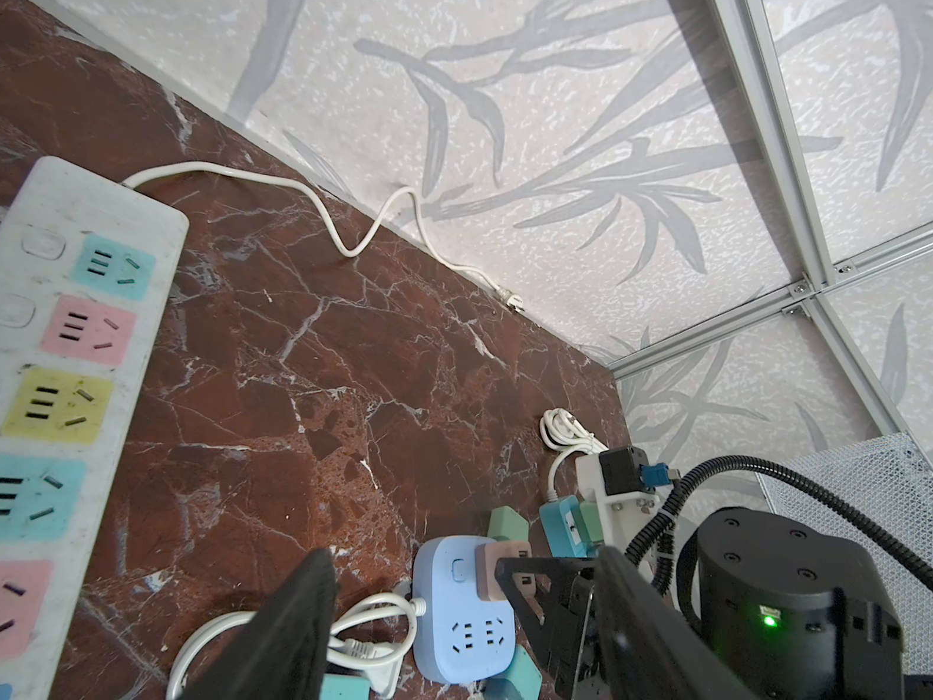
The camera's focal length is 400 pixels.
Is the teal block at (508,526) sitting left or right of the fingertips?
The teal block at (508,526)? right.
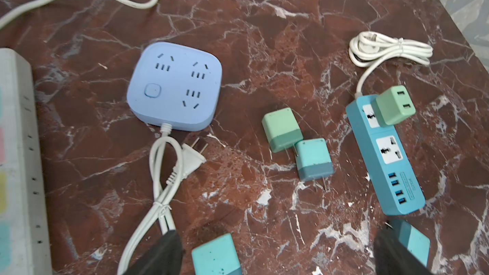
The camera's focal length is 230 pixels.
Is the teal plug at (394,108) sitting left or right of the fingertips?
The teal plug at (394,108)? right.
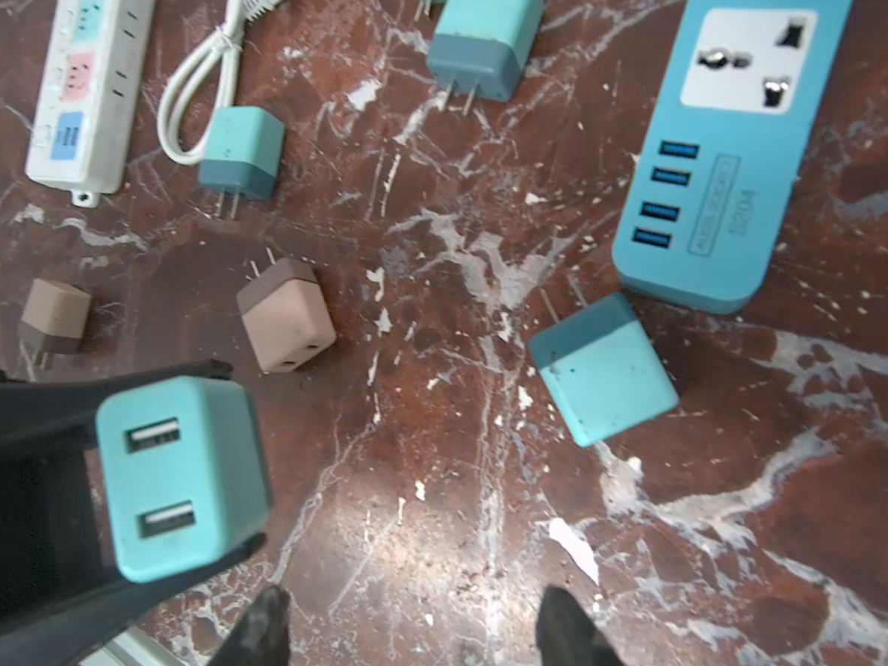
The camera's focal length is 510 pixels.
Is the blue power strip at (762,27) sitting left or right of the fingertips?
The blue power strip at (762,27)? right.
